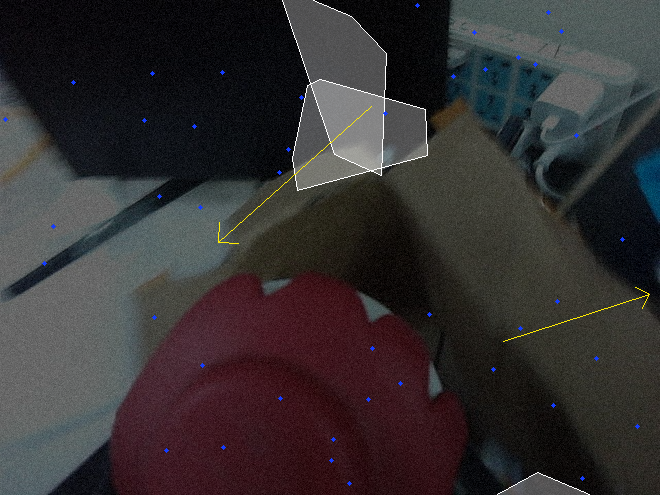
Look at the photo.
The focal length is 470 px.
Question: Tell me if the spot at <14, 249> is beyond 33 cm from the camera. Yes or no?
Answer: yes

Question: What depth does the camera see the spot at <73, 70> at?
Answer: around 35.8 cm

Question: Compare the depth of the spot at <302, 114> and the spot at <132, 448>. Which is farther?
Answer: the spot at <302, 114>

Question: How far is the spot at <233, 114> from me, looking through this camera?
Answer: around 37.1 cm

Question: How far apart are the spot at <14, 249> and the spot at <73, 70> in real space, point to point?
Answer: around 22.1 cm

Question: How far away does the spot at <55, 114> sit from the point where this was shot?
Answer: around 39.7 cm

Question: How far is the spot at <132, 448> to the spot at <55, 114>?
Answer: around 40.6 cm

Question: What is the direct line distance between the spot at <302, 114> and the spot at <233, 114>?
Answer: around 5.6 cm

